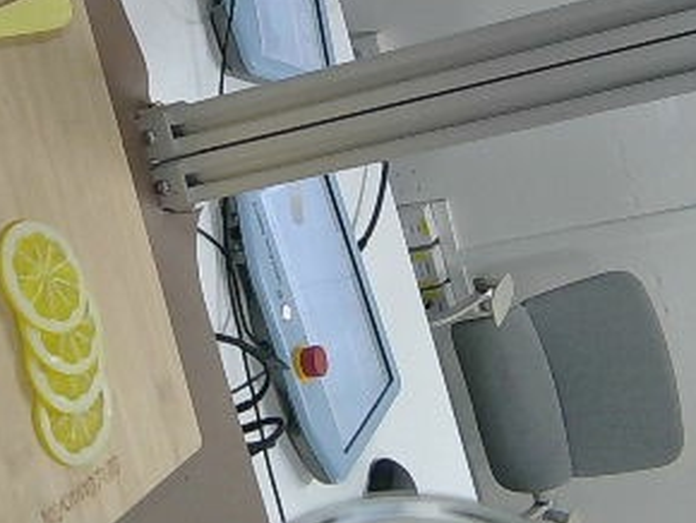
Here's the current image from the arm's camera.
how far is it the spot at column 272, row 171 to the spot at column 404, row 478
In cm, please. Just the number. 61.5
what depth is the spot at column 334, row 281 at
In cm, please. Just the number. 112.6
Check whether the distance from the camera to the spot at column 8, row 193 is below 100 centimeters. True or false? True
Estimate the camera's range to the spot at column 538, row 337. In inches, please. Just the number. 96.7
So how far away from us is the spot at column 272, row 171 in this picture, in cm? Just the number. 66.6
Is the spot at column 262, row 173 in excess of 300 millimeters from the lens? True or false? True
